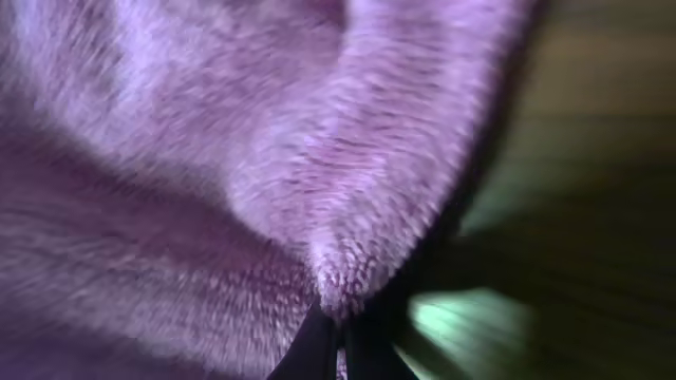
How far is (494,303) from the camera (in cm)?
8.3

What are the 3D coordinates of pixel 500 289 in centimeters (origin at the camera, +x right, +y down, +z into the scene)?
(4.0, 2.4, 8.2)

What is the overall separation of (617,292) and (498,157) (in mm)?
35

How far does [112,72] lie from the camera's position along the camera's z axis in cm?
12.0

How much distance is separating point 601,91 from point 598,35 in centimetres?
1.0

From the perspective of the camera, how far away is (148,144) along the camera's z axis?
0.123m

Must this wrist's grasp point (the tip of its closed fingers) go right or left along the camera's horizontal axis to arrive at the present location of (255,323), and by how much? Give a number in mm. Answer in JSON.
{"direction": "left", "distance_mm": 27}

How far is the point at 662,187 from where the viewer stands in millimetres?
61

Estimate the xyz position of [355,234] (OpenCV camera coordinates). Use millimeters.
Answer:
(6, 13, 94)

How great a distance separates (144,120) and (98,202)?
4.0cm

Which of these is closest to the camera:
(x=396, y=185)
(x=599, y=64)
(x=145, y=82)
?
(x=599, y=64)

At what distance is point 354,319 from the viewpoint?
7.6 centimetres

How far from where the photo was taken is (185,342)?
0.126 metres

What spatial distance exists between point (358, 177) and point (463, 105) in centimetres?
3.3

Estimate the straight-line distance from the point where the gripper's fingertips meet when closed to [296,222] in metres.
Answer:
0.030

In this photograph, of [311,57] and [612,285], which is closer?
[612,285]

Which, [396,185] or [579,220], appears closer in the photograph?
[579,220]

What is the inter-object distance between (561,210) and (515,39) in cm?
3.7

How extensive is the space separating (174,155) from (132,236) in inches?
1.52

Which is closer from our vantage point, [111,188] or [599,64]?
[599,64]

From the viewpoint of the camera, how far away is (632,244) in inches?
2.56

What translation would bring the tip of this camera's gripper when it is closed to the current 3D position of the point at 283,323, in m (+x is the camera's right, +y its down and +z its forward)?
(-0.017, 0.010, 0.019)

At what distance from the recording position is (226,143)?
0.118m

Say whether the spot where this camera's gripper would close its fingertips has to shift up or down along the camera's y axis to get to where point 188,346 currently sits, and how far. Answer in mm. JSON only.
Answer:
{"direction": "down", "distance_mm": 24}

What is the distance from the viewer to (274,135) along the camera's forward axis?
0.365 ft

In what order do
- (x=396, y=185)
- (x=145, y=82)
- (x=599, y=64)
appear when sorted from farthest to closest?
(x=145, y=82), (x=396, y=185), (x=599, y=64)

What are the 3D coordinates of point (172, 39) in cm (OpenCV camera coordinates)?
(-5.4, -4.9, 11.3)
